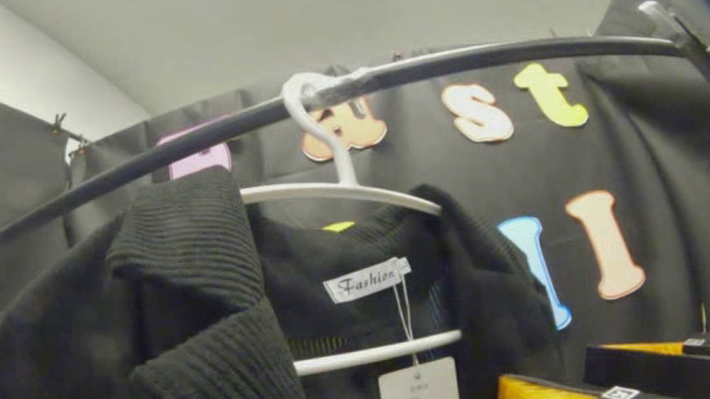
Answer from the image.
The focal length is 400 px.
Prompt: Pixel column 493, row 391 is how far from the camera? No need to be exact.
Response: 21 centimetres

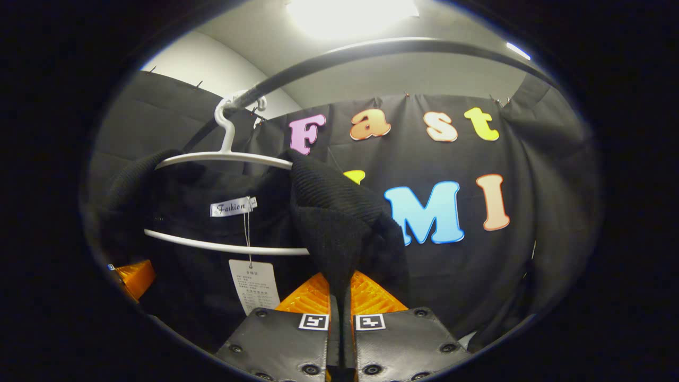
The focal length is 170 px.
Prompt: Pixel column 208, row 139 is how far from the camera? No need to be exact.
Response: 77 centimetres

